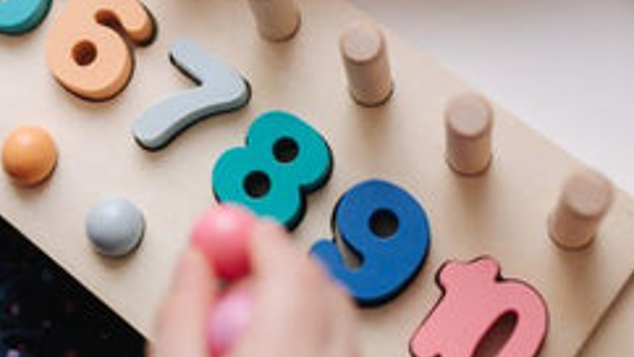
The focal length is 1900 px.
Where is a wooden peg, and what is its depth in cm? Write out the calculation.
Position in the image: (365, 64)
Edges: (360, 22), (375, 106)
Span in the image = √((375 − 360)² + (106 − 22)²) = 85 px
Actual span ≈ 2.5 cm
Distance = focal length × actual span ÷ span in the image = 1900 × 2.5 ÷ 85 = 55.9 cm
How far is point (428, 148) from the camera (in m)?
0.576
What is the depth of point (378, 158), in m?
0.577
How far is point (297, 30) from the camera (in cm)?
59.9
